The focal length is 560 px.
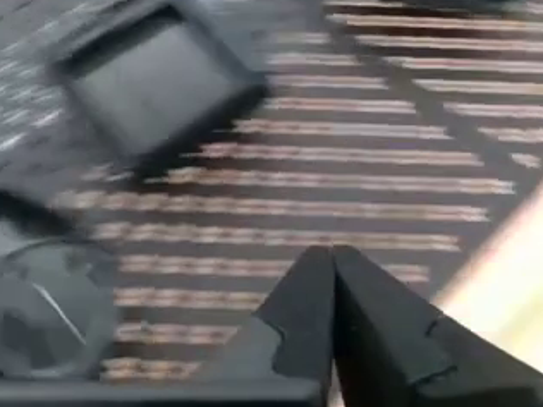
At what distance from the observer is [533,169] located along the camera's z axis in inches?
7.86

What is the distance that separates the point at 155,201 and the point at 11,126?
67 mm

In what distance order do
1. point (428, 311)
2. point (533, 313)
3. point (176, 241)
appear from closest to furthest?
point (428, 311) < point (176, 241) < point (533, 313)

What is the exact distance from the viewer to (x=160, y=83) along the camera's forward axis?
20.4cm

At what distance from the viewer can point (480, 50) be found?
0.225m

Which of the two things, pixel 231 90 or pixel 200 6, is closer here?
pixel 231 90

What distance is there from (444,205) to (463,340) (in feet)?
0.444

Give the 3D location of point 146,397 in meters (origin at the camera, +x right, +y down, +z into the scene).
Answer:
(-0.008, 0.012, 0.036)

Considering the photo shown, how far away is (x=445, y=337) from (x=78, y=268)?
0.129m

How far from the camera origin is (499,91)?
21.5 cm

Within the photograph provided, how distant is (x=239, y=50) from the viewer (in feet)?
0.696

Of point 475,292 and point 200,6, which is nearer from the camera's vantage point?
point 200,6

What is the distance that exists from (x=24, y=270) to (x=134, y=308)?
0.036 m

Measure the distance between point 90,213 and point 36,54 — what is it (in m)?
0.080

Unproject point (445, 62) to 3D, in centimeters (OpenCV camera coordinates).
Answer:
(7.1, -5.8, 22.3)

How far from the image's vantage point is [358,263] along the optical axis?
0.095 metres

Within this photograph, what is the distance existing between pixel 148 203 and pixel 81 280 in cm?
4.1

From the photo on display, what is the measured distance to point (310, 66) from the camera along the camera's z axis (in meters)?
0.227

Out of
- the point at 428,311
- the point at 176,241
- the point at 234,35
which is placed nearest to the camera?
the point at 428,311

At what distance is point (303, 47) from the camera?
0.757 ft

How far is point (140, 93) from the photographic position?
203mm

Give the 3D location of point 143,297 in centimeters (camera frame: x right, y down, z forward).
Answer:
(-4.2, 3.1, 18.5)

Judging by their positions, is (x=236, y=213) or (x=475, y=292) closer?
(x=236, y=213)
